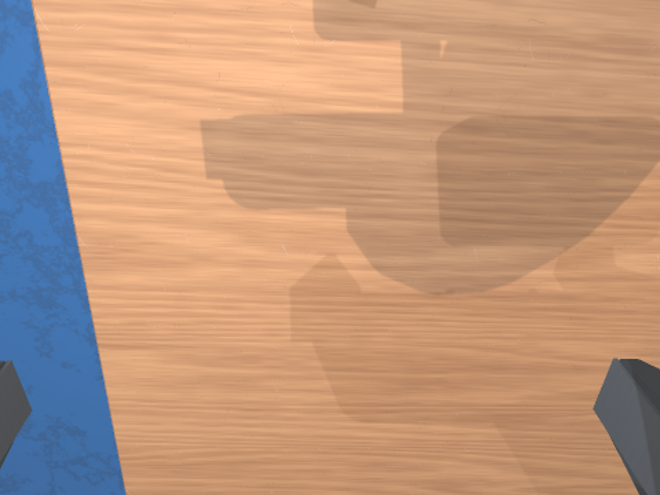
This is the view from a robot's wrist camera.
how far forward must the claw go to be level with the point at (121, 37)
Use metres. Reply in plain English.
0.284 m in the pointing direction.
What's the vertical misalignment between the gripper heading and the point at (121, 37), seen in the wrist cam? Use metres. Reply in plain English.
Nudge it 0.023 m up.
how far to the point at (536, 201) from the fingertips
Use metres. Reply in plain English.
The fingertips are 0.361 m from the point at (536, 201).
